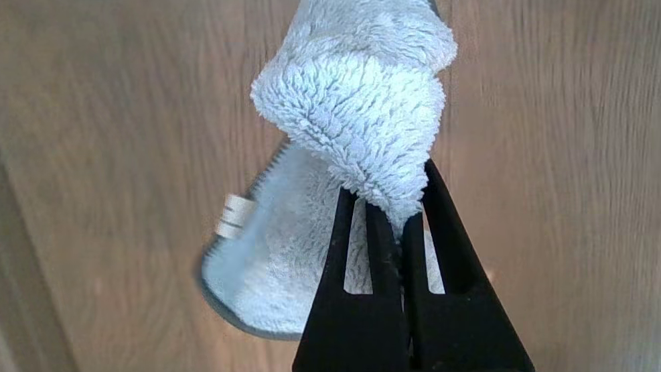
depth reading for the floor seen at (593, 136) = 357 millimeters
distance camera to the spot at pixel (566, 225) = 385 millimeters
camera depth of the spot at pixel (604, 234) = 388 millimeters
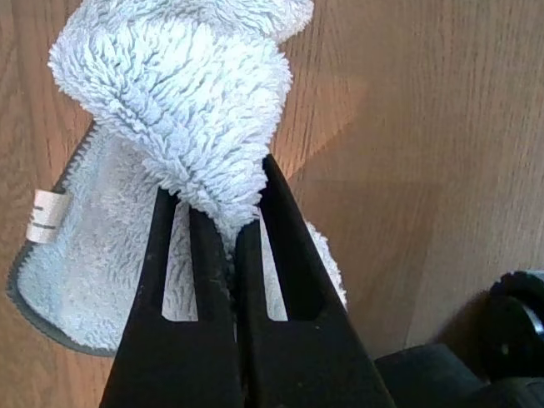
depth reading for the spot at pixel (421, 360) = 531 millimeters
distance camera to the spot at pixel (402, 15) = 452 millimeters
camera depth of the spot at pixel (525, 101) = 500 millimeters
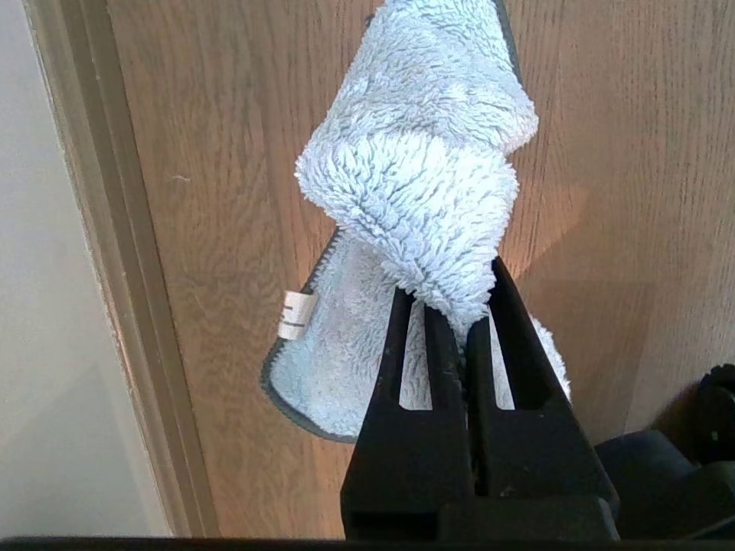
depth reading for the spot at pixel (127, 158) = 447 millimeters
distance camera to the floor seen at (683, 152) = 417 millimeters
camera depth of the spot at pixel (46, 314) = 387 millimeters
